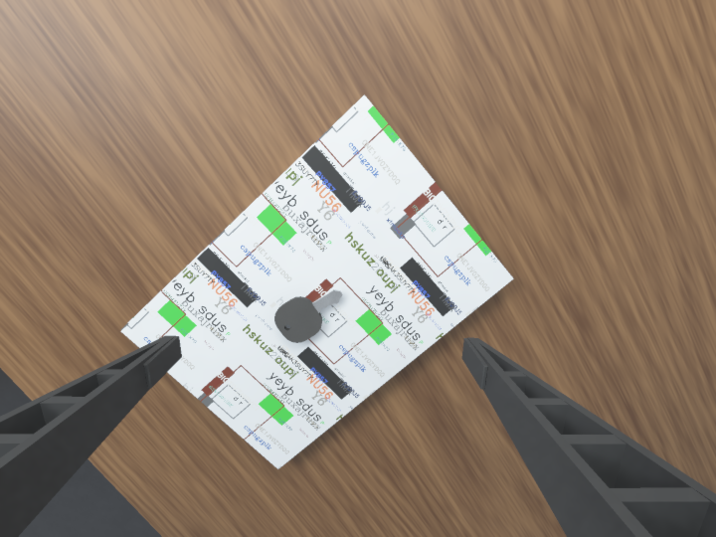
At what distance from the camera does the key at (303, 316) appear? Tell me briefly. Its depth is about 8.3 inches.
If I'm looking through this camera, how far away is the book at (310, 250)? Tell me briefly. Estimated at 8.0 inches.
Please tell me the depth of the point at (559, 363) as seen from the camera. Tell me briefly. Roughly 9.3 inches.
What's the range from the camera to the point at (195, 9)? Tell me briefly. That's 7.3 inches.
